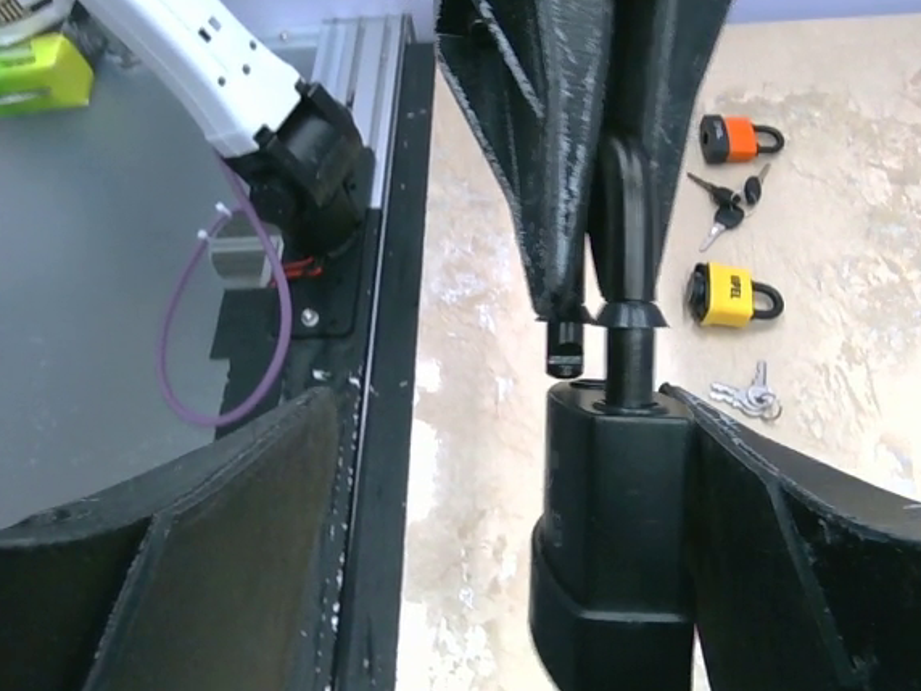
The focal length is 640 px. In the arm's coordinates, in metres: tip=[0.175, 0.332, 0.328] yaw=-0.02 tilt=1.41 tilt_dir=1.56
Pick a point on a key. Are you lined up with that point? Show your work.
Key: at (730, 216)
Going straight down, the gripper lands at: (531, 588)
Gap right in the image: about 0.175 m
Gap up in the image: about 0.292 m
Image right, in the arm's axes = (cos(yaw), sin(yaw)) = (cos(-0.02), sin(-0.02)) = (1.000, -0.020)
Image up, in the arm's axes = (-sin(yaw), cos(yaw)) = (0.020, 1.000)
Move = gap right * image right + gap up * image up = 0.175 * (1.000, -0.020) + 0.292 * (0.020, 1.000) = (0.181, 0.288) m
New position = tip + move = (0.175, 0.332) + (0.181, 0.288) = (0.356, 0.620) m
Length of the move = sqrt(0.181^2 + 0.288^2) = 0.340 m
Lined up (within 0.02 m)? 0.340 >= 0.02, so no
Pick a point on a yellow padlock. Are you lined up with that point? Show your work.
Yellow padlock: at (722, 297)
Going straight down, the gripper lands at: (531, 588)
Gap right in the image: about 0.148 m
Gap up in the image: about 0.198 m
Image right, in the arm's axes = (cos(yaw), sin(yaw)) = (cos(-0.02), sin(-0.02)) = (1.000, -0.020)
Image up, in the arm's axes = (-sin(yaw), cos(yaw)) = (0.020, 1.000)
Move = gap right * image right + gap up * image up = 0.148 * (1.000, -0.020) + 0.198 * (0.020, 1.000) = (0.152, 0.195) m
New position = tip + move = (0.175, 0.332) + (0.152, 0.195) = (0.327, 0.527) m
Length of the move = sqrt(0.152^2 + 0.195^2) = 0.247 m
Lined up (within 0.02 m)? 0.247 >= 0.02, so no
